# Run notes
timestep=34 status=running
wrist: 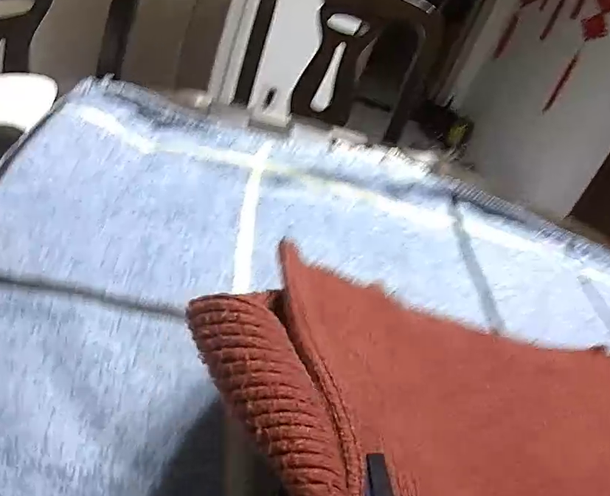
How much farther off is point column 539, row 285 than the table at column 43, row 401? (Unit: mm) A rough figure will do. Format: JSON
{"estimate_mm": 200}
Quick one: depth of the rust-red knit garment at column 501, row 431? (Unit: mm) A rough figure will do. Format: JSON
{"estimate_mm": 192}
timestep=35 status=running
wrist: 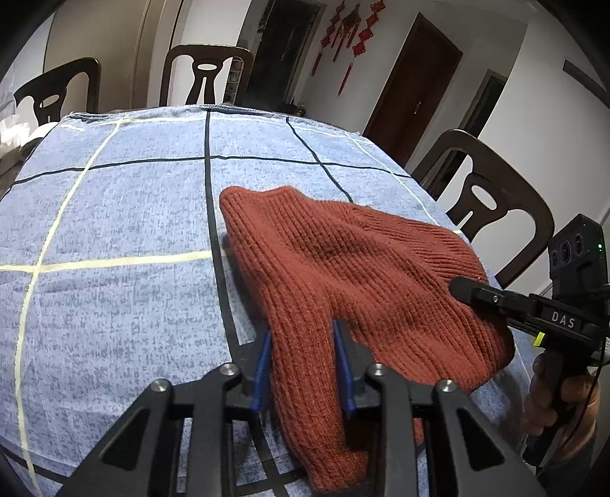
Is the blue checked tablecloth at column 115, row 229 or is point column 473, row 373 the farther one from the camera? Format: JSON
{"estimate": "blue checked tablecloth at column 115, row 229"}
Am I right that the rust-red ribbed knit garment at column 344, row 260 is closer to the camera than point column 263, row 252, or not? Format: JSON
{"estimate": false}
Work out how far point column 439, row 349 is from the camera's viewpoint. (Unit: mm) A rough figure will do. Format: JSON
{"estimate_mm": 123}
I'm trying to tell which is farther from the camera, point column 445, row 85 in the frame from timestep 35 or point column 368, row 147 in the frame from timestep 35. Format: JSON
{"estimate": "point column 445, row 85 in the frame from timestep 35"}
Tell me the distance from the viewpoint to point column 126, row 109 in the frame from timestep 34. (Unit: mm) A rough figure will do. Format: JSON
{"estimate_mm": 346}
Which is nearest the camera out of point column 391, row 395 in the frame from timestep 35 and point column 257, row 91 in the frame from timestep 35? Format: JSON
{"estimate": "point column 391, row 395 in the frame from timestep 35"}
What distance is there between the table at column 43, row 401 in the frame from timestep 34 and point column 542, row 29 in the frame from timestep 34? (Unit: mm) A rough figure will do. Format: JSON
{"estimate_mm": 3283}
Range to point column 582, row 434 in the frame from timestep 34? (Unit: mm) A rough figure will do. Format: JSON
{"estimate_mm": 203}
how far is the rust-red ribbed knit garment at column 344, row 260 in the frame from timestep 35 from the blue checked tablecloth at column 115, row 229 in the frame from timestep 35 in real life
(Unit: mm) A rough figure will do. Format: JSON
{"estimate_mm": 190}
